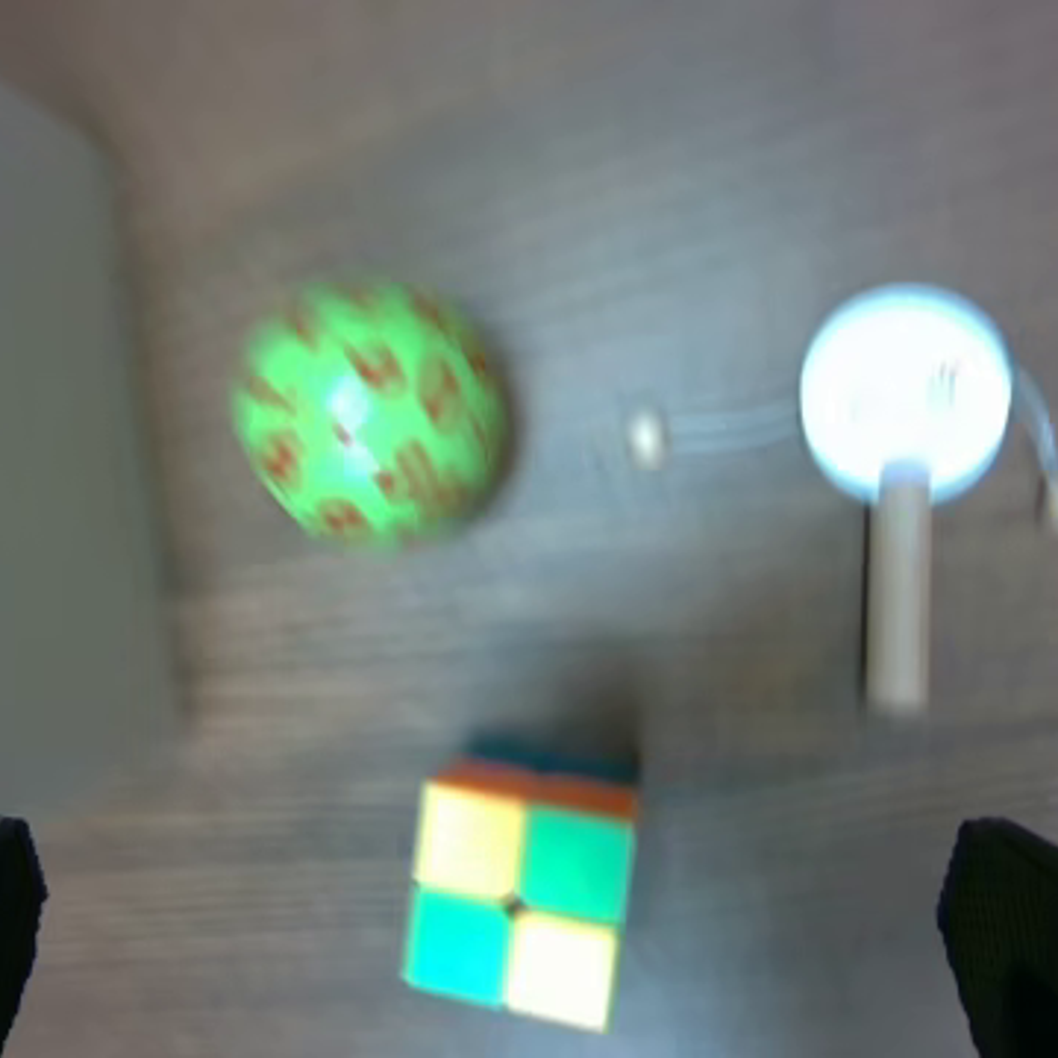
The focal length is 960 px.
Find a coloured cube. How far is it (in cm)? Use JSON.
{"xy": [527, 833], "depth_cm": 22.0}
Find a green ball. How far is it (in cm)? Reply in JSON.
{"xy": [371, 398], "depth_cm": 21.0}
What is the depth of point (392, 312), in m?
0.217
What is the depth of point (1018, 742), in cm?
24.5
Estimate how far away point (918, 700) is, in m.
0.233
